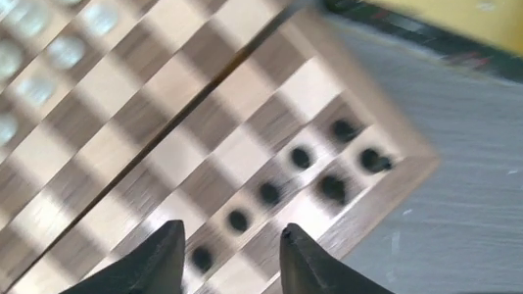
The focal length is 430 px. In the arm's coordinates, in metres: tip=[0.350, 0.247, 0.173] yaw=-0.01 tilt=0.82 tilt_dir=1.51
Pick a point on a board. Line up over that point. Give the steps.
Board: at (296, 150)
Going straight down, the gripper lands at: (221, 197)
Error right in the image ≈ 0.050 m
Error up in the image ≈ 0.030 m
Image right, in the arm's axes = (cos(yaw), sin(yaw)) = (cos(-0.01), sin(-0.01)) = (1.000, -0.010)
Image up, in the arm's axes = (-sin(yaw), cos(yaw)) = (0.010, 1.000)
Move = error right × image right + error up × image up = 0.050 × (1.000, -0.010) + 0.030 × (0.010, 1.000) = (0.050, 0.029) m
New position = tip + move = (0.350, 0.247) + (0.050, 0.029) = (0.400, 0.276) m
Distance to move = √(0.050² + 0.029²) = 0.058 m
Lined up before the move (within 0.02 m)? 0.058 ≥ 0.02, so no
